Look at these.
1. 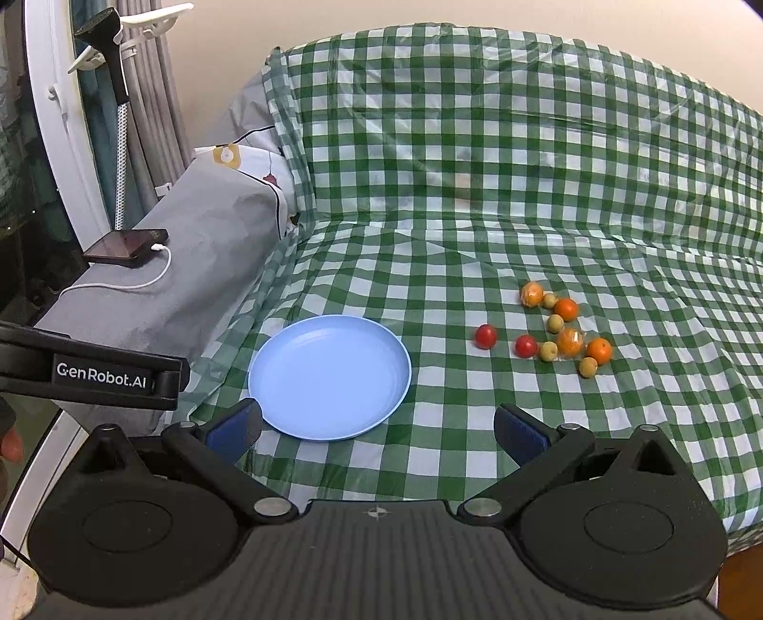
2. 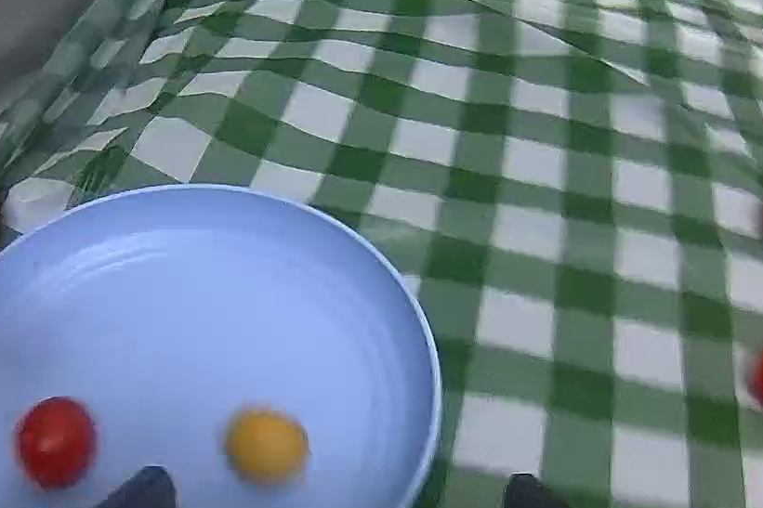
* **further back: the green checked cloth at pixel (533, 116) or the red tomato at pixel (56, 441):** The green checked cloth.
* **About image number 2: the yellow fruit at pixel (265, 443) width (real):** 1.1 inches.
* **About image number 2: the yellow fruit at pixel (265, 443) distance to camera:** 8.9 inches.
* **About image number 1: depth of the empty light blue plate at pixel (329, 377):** 17.4 inches.
